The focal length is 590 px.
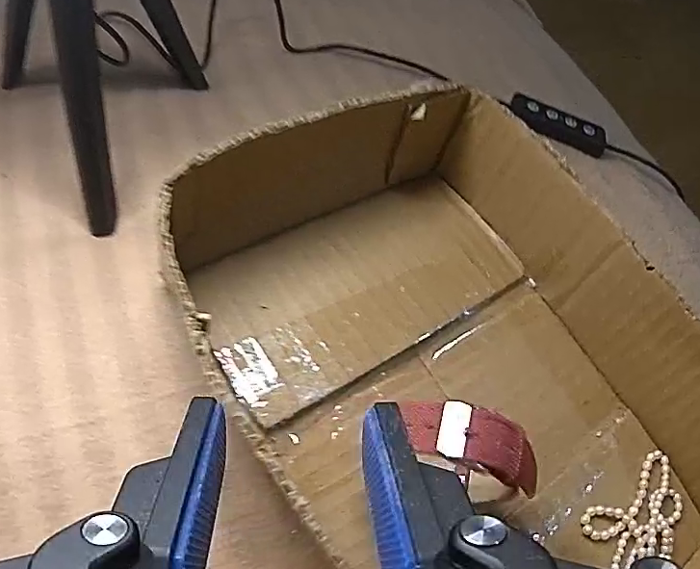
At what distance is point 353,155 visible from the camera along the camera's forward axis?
0.868 ft

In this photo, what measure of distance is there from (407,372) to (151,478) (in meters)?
0.169

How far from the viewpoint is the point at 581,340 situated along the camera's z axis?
0.902ft

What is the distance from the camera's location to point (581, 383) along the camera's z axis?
265mm

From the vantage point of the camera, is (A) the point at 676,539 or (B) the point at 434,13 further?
(B) the point at 434,13

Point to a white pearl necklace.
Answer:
(639, 511)

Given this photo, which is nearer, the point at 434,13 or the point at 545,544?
the point at 545,544

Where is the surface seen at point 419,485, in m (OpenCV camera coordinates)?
(0.011, 0.032, 0.090)

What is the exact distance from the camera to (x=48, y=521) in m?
0.186

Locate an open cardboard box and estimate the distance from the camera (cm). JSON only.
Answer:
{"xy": [655, 287], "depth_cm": 23.6}

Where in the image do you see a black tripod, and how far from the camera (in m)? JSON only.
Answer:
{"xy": [76, 44], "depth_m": 0.213}

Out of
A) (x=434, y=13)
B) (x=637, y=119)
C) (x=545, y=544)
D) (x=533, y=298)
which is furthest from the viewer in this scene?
(x=637, y=119)

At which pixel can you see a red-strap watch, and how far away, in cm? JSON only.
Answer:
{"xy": [480, 446], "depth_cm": 17.6}

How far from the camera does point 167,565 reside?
0.070 m

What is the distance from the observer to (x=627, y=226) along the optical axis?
339 millimetres

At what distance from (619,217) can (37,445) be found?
0.337m

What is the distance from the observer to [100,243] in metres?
0.256

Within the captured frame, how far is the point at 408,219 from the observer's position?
0.292 meters

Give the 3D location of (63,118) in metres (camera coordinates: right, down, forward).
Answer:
(-0.157, -0.092, 0.291)

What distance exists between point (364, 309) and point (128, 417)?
0.109 metres

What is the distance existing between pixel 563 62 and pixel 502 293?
0.866 feet
